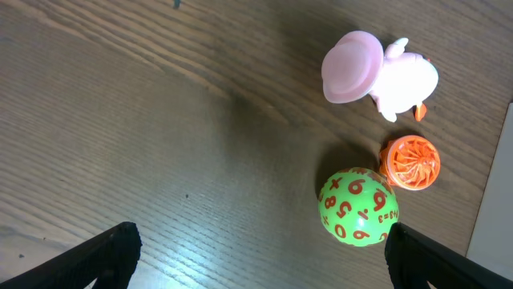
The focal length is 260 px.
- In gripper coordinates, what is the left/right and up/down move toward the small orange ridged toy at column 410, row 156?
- right 0.144 metres; down 0.045 metres
